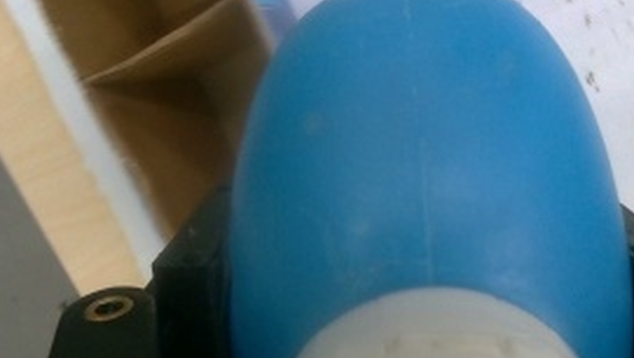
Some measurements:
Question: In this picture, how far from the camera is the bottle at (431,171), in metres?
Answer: roughly 0.064 metres

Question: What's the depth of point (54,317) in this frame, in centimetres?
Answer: roughly 126.4 centimetres

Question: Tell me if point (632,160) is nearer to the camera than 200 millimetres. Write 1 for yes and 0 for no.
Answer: 0

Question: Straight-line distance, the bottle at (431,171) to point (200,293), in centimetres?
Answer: roughly 3.7 centimetres

